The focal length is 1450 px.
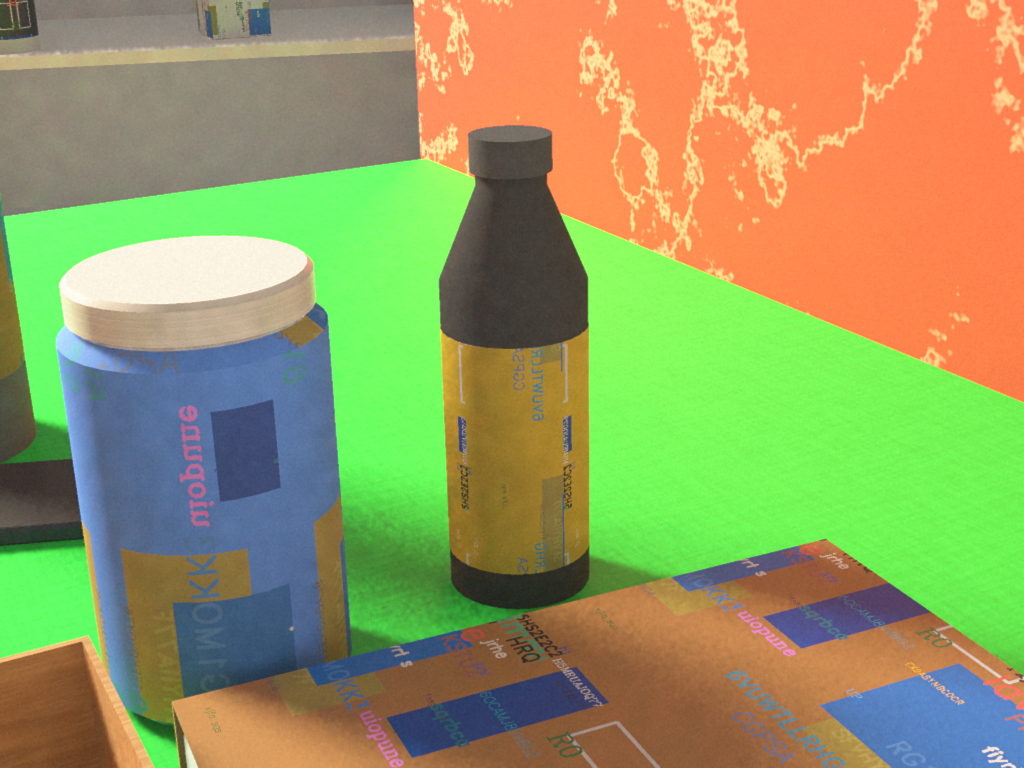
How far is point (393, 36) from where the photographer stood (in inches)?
61.75

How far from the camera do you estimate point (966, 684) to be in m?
0.445

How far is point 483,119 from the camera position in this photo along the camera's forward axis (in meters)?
1.185

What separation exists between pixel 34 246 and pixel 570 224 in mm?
391

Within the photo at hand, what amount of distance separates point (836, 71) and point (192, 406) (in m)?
0.497

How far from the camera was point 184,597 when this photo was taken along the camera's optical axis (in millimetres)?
455

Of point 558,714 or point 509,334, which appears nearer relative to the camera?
point 558,714

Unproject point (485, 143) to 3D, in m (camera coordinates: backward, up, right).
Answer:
(-0.500, 0.083, -0.009)

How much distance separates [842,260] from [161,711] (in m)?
0.502

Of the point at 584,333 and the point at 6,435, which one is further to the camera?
the point at 6,435

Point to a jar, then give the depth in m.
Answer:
(205, 464), 0.439 m

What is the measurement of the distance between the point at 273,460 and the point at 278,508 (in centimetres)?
1.7

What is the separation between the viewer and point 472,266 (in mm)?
510

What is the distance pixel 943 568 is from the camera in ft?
1.874

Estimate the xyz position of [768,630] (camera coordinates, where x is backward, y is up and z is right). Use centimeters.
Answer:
(-47.7, -8.1, 8.5)

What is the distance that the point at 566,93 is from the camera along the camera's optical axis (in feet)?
3.484

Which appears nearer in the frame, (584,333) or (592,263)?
(584,333)

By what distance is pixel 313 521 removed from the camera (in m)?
0.469
